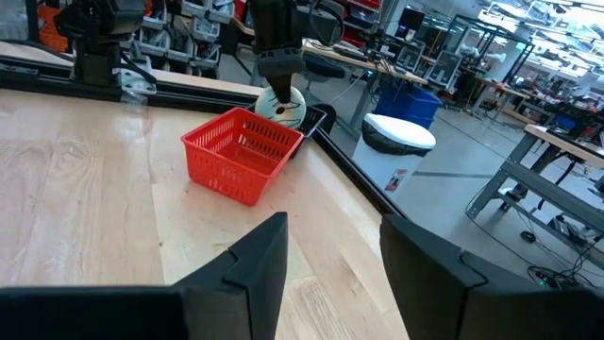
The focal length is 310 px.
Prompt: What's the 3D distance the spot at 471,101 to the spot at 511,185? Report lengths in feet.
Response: 9.7 ft or so.

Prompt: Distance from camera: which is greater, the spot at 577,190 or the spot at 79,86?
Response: The spot at 577,190 is more distant.

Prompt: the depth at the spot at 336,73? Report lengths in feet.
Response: The camera is 10.0 ft from the spot at 336,73.

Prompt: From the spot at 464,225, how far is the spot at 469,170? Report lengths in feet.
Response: I get 4.5 ft.

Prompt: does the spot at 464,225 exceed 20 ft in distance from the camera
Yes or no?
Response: No.

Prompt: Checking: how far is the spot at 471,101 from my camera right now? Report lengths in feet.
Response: It's about 16.7 ft away.

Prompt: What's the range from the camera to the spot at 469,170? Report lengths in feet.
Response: The spot at 469,170 sits about 11.6 ft away.

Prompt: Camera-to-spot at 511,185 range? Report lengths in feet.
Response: Maybe 8.7 ft.

